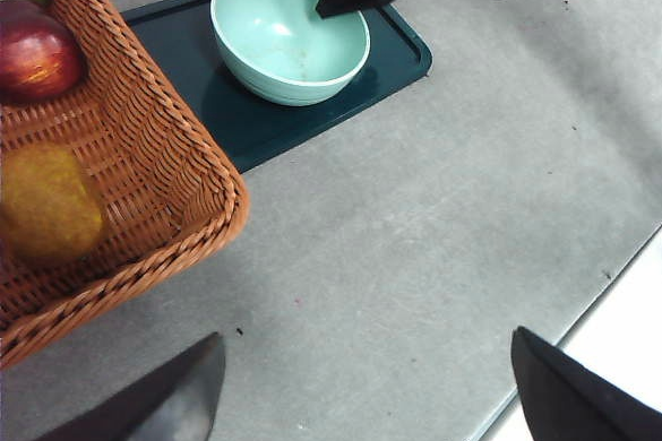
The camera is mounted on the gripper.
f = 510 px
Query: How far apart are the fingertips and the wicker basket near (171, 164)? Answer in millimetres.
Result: 253 mm
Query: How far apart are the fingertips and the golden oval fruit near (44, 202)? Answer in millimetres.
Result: 237 mm
